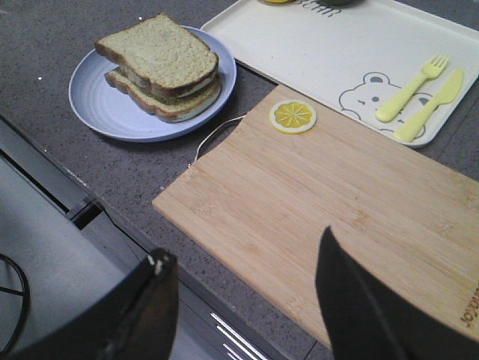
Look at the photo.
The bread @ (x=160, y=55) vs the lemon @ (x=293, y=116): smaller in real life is the lemon.
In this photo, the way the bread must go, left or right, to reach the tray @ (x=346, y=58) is right.
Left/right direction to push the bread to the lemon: right.
